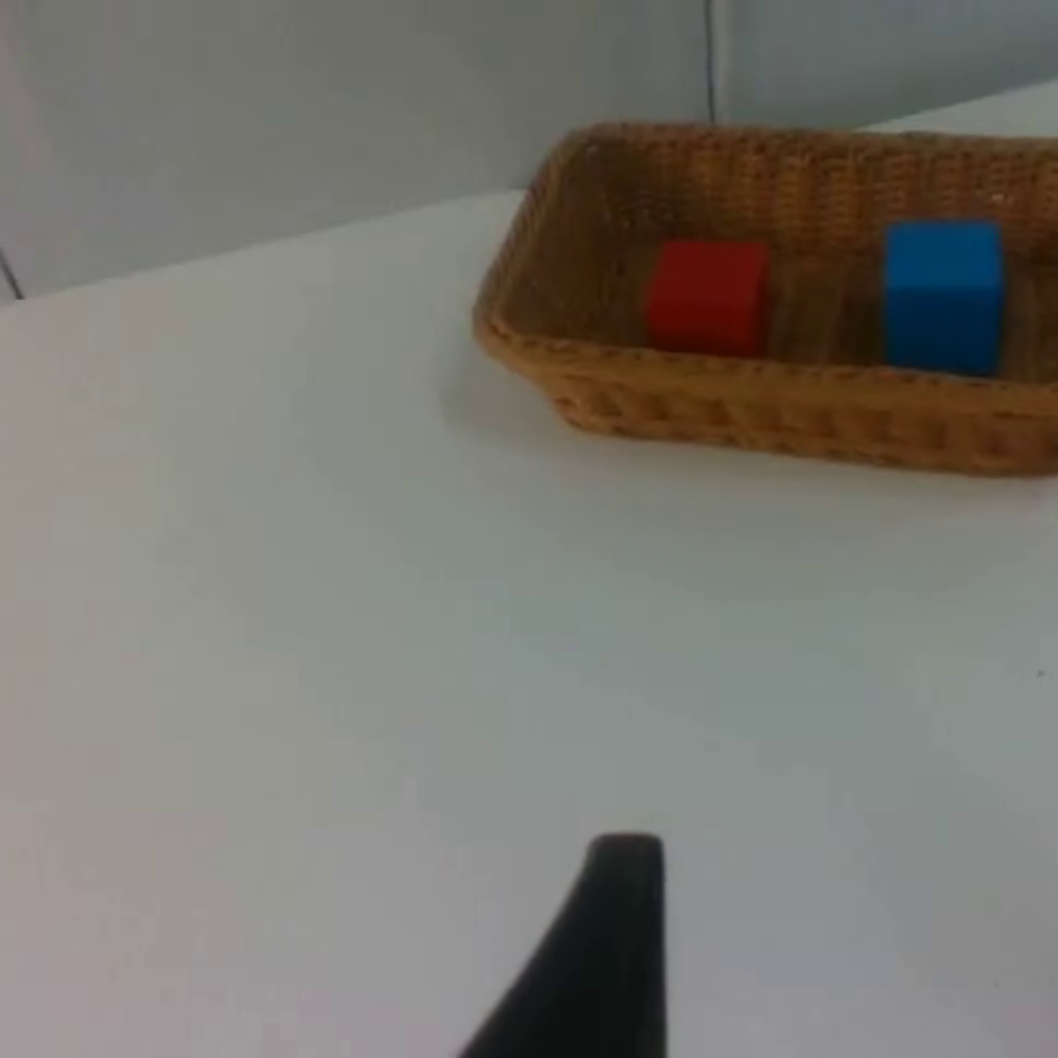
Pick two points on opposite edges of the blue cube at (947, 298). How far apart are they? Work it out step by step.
True size ≈ 4.9 cm
Endpoints: (884, 298), (1001, 298)
Apparent size = 1001 − 884 = 117 px
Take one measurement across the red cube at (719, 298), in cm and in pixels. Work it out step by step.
True size ≈ 5.2 cm
Endpoints: (647, 296), (766, 300)
Apparent size = √((766 − 647)² + (300 − 296)²) = 119 px
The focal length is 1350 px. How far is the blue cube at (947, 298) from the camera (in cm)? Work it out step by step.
Distance = focal length × true size / apparent size = 1350 × 4.9 / 117 = 56.5 cm
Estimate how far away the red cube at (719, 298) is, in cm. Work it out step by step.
Distance = focal length × true size / apparent size = 1350 × 5.2 / 119 = 59.0 cm
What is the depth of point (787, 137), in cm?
67.3
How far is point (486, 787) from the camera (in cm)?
49.2
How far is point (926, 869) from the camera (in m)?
0.459
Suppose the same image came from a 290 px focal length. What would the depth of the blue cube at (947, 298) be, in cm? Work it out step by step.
Distance = focal length × true size / apparent size = 290 × 4.9 / 117 = 12.1 cm
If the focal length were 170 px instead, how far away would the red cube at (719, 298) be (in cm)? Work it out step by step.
Distance = focal length × true size / apparent size = 170 × 5.2 / 119 = 7.4 cm
